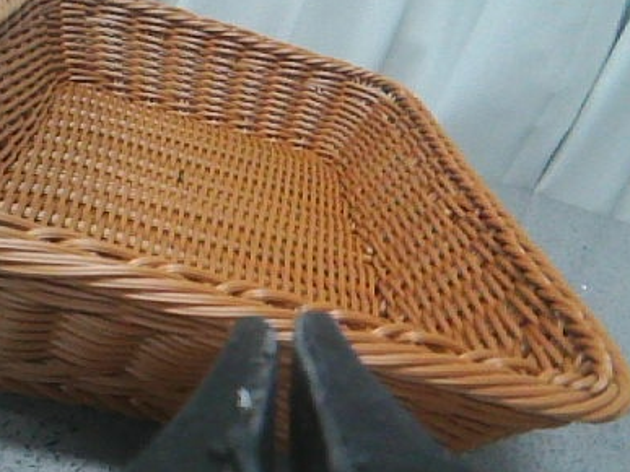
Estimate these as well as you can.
From the fingertips, the distance to the brown basket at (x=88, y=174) comes to 25.9 cm.
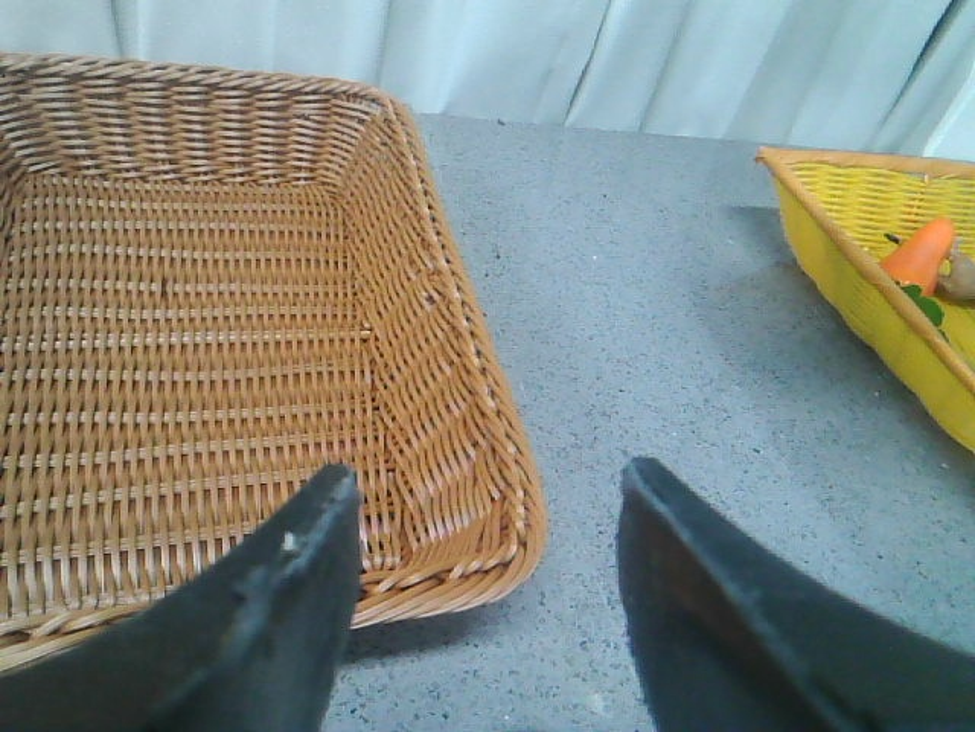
From the fingertips, the distance to the brown basket at (x=241, y=311) comes to 28.4 cm.
